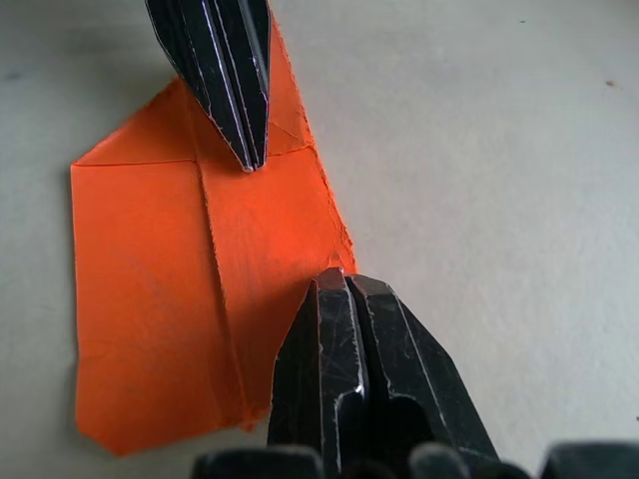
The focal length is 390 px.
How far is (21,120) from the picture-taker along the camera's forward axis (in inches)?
4.72

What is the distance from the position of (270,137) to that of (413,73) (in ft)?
0.21

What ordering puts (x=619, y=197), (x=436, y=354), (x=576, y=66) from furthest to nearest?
(x=576, y=66) > (x=619, y=197) > (x=436, y=354)

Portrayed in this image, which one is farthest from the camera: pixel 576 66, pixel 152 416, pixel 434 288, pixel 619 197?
pixel 576 66

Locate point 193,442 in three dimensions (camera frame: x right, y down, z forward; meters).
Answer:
(-0.028, 0.046, 0.087)

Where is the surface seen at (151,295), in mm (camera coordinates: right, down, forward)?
(-43, 15, 100)

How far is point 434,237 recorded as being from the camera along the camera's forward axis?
0.391ft

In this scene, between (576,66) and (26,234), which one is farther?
(576,66)

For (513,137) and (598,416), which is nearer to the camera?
(598,416)

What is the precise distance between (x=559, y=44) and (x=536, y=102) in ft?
0.14

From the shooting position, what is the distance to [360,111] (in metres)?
0.14

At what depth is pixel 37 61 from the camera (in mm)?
131

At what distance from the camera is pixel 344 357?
6.3 centimetres

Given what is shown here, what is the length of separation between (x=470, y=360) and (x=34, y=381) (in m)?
0.11

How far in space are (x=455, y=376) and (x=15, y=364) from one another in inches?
3.83

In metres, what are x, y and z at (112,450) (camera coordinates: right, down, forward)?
(-0.045, 0.047, 0.084)

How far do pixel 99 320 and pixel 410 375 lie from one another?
7.7 cm

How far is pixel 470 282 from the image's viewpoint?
0.373 ft

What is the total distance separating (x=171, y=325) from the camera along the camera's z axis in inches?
3.82

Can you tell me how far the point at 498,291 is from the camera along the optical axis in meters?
0.11

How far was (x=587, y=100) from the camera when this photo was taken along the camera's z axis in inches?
6.15

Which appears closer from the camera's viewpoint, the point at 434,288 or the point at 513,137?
the point at 434,288

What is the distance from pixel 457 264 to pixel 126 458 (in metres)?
0.10
